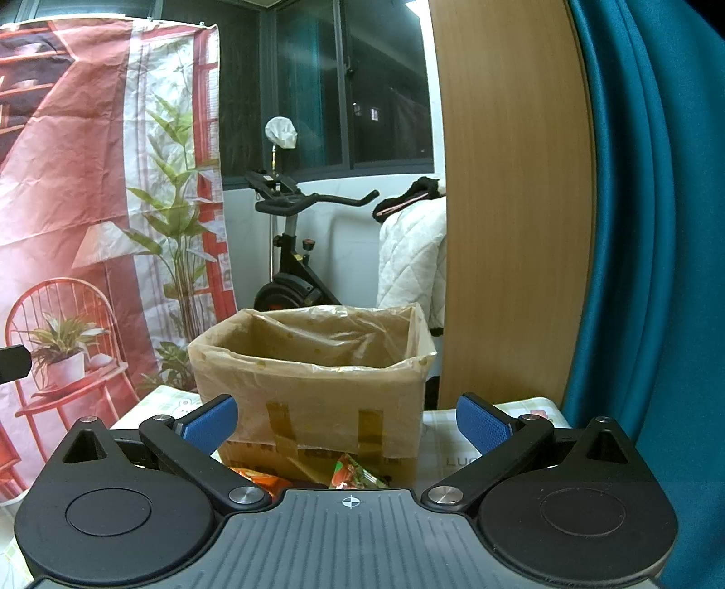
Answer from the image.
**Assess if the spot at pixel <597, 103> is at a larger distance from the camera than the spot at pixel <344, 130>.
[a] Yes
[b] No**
b

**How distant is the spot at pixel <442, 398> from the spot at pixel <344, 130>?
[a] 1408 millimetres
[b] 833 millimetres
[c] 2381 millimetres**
a

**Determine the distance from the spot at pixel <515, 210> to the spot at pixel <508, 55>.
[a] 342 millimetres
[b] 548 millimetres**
a

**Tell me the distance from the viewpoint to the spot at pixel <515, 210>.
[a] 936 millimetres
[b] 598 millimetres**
b

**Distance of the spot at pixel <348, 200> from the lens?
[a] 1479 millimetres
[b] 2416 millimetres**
a

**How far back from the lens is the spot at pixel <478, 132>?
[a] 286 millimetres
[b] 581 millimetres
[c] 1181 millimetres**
b

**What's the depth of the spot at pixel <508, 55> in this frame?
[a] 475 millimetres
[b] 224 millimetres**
a

